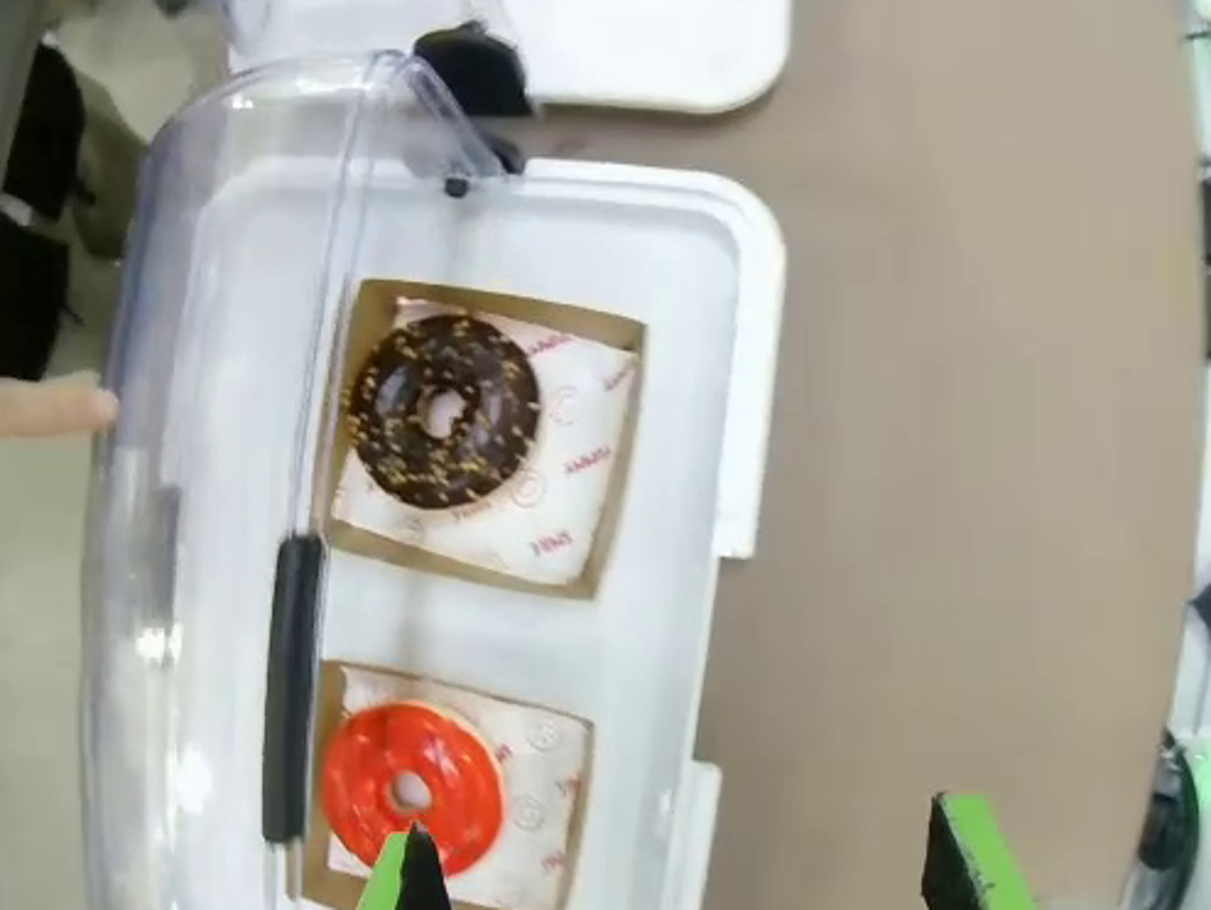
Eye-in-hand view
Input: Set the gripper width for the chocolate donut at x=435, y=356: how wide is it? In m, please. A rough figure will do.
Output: 0.09 m
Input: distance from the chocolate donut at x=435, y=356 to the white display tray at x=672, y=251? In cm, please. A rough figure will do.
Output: 13 cm
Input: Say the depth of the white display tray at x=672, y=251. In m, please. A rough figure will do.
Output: 0.41 m
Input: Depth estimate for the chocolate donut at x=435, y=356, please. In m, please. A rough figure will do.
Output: 0.40 m
